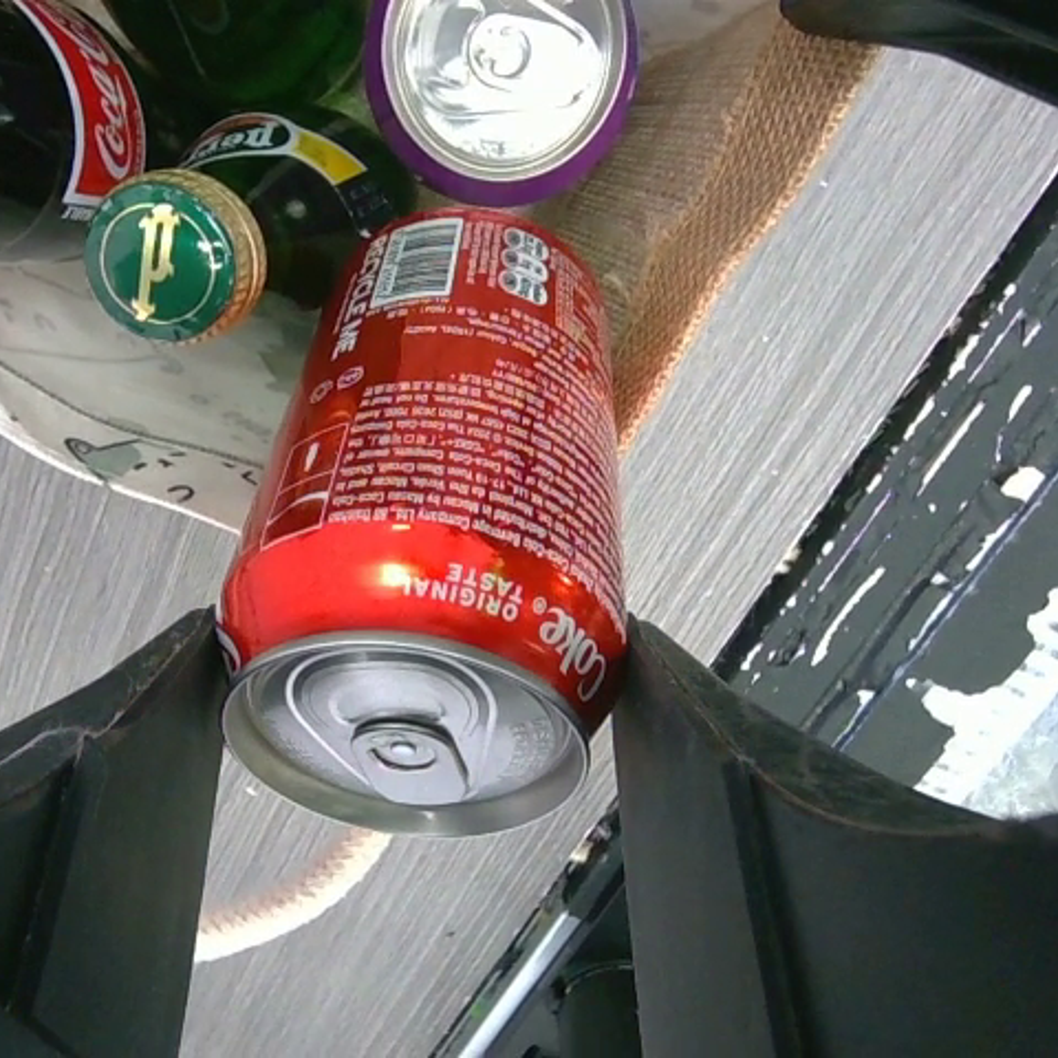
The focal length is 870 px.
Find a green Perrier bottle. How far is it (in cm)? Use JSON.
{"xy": [274, 199], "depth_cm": 17.8}
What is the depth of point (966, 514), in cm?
34.2
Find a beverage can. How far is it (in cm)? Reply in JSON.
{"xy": [499, 98], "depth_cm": 19.2}
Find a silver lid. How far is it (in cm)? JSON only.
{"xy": [395, 732], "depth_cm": 12.2}
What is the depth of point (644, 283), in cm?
19.1
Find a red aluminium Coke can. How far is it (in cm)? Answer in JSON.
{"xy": [419, 616], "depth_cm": 11.1}
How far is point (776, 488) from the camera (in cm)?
34.2
